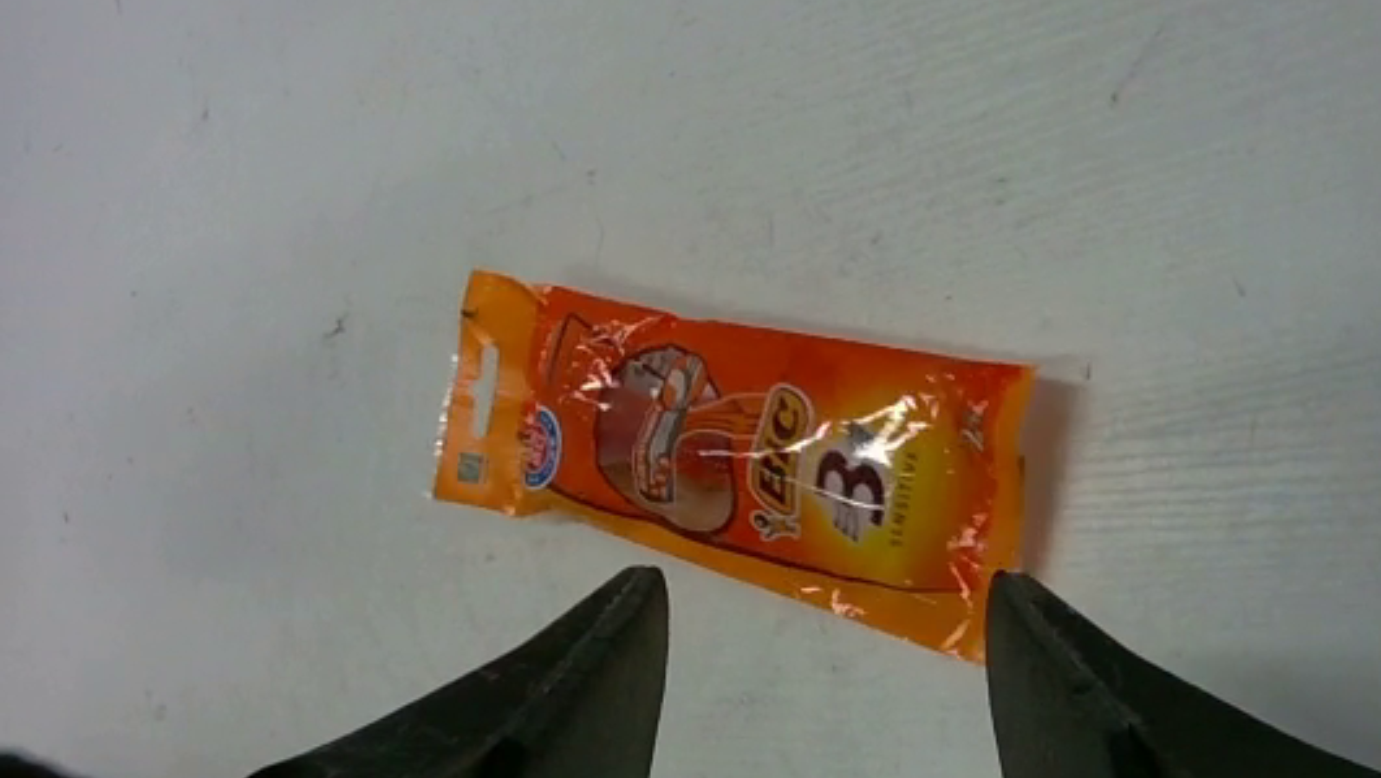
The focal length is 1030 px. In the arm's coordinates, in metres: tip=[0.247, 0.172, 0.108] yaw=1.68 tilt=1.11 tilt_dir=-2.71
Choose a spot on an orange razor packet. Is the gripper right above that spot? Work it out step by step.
Orange razor packet: pixel (828, 472)
Spot straight below the gripper: (1065, 585)
Error right in the image ≈ -0.052 m
Error up in the image ≈ 0.028 m
Image right, in the arm's axes = (cos(yaw), sin(yaw)) = (cos(1.68), sin(1.68)) = (-0.109, 0.994)
Image up, in the arm's axes = (-sin(yaw), cos(yaw)) = (-0.994, -0.109)
Move = error right × image right + error up × image up = -0.052 × (-0.109, 0.994) + 0.028 × (-0.994, -0.109) = (-0.022, -0.055) m
New position = tip + move = (0.247, 0.172) + (-0.022, -0.055) = (0.225, 0.117) m
Distance to move = √((-0.022)² + (-0.055)²) = 0.059 m
Lined up (within 0.02 m)? 0.059 ≥ 0.02, so no
